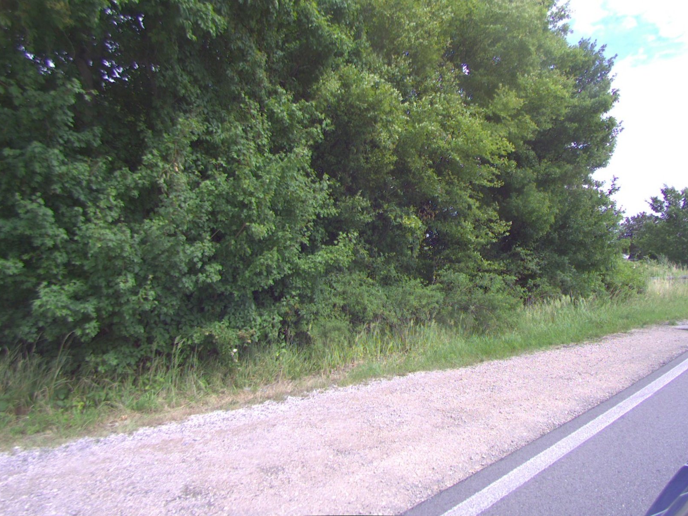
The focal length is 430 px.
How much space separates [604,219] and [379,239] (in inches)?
266

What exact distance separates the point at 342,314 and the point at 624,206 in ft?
32.0

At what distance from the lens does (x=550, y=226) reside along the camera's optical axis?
12.8 metres

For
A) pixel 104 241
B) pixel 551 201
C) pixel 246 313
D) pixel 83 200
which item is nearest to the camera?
pixel 104 241

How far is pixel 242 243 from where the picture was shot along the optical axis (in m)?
6.58

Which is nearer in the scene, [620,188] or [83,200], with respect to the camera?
[83,200]

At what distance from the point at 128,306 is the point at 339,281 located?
4.83 metres

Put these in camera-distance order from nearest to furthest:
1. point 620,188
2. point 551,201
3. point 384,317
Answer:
point 384,317
point 551,201
point 620,188

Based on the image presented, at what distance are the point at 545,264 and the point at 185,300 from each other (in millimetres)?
10204

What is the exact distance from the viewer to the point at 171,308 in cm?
549

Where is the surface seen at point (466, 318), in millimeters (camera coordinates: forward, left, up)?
(9790, -2820, -1336)

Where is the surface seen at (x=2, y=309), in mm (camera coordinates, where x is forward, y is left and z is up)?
(5182, 4049, -587)

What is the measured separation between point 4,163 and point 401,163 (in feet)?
24.7

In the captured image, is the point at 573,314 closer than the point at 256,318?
No

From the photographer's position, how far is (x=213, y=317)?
21.4ft

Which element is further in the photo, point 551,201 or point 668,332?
point 551,201

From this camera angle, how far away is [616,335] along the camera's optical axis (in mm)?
8733

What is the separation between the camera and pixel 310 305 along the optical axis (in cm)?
767

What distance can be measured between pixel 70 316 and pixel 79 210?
1210 millimetres

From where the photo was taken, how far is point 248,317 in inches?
254

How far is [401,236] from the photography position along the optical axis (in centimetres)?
932

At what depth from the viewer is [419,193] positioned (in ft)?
31.6

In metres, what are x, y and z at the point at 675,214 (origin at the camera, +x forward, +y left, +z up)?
(35.25, -27.95, 3.56)
